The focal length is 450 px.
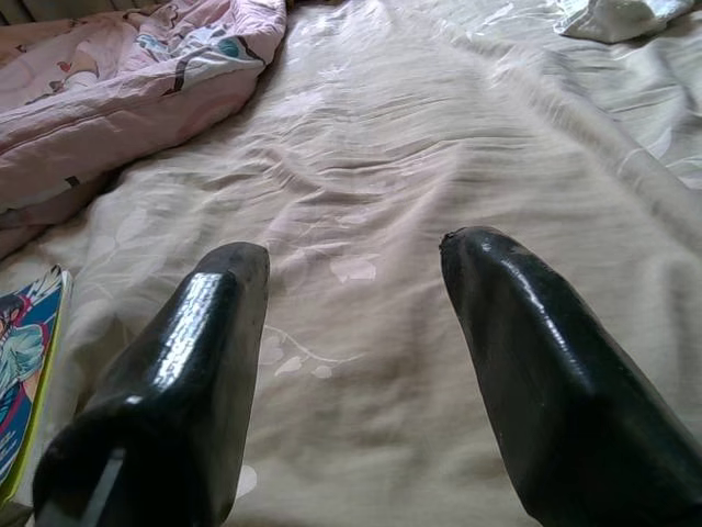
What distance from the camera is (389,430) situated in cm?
20.1

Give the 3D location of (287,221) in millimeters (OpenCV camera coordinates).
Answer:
(-49, -29, 345)

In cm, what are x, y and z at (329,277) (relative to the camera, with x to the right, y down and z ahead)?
(-1.4, 1.3, 28.6)

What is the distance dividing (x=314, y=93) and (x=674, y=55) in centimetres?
36.8

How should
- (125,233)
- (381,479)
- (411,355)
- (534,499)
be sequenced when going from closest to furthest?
(534,499) → (381,479) → (411,355) → (125,233)

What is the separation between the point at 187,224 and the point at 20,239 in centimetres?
17.4

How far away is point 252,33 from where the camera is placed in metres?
0.59

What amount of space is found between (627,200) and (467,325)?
243 mm

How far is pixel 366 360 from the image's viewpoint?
0.760 ft

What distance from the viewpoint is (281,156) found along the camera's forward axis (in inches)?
16.82

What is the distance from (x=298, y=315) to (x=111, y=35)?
978mm

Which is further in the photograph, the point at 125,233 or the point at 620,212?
the point at 125,233

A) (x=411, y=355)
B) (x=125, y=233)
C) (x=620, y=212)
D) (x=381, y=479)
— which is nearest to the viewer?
(x=381, y=479)

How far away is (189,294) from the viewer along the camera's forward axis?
0.07 meters

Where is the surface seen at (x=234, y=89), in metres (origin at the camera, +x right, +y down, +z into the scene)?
(-0.143, -0.207, 0.540)

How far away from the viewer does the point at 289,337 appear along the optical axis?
25.5 cm

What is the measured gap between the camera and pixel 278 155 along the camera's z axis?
0.43 metres

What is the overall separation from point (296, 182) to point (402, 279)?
0.16 m

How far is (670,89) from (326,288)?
340mm

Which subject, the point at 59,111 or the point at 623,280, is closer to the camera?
the point at 623,280

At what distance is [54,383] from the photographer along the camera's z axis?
0.861 feet

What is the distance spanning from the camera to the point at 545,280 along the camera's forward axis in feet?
0.23

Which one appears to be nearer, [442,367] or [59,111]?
[442,367]
